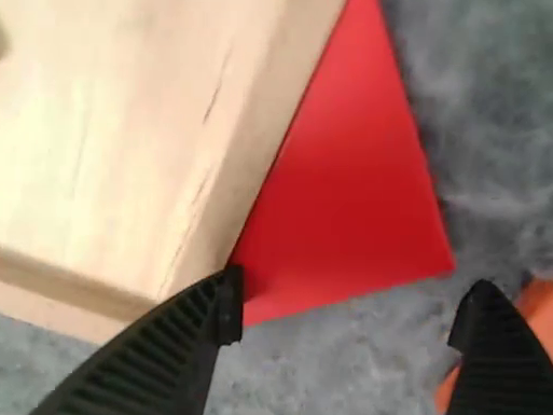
Q: distance between the spot at pixel (x=127, y=397) and the red triangle seen at (x=348, y=190)?
=> 6.4 cm.
So which is further, the red triangle seen at (x=348, y=190) or the spot at pixel (x=127, y=397)?
=> The red triangle seen at (x=348, y=190).
How far would I have to move to get from the spot at pixel (x=108, y=264) to the spot at pixel (x=27, y=8) in a straight line?
=> 6.2 cm.
How far into the scene is the spot at pixel (x=92, y=115), counting from the camera?
=> 10.9 cm.
